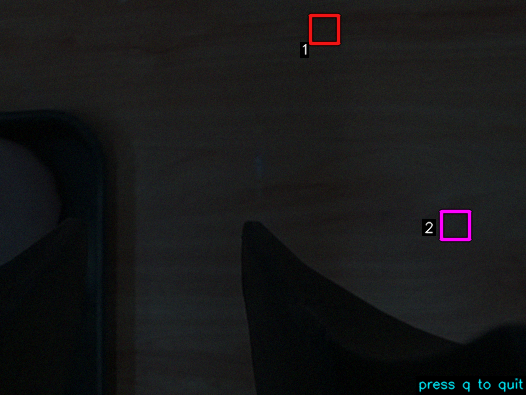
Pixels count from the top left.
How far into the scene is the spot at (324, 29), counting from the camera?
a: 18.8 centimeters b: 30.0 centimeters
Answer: b
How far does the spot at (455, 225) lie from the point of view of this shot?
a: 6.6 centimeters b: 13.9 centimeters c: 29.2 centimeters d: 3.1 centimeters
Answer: c
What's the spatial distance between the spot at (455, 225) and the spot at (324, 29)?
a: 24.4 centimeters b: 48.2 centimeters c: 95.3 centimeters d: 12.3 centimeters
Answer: d
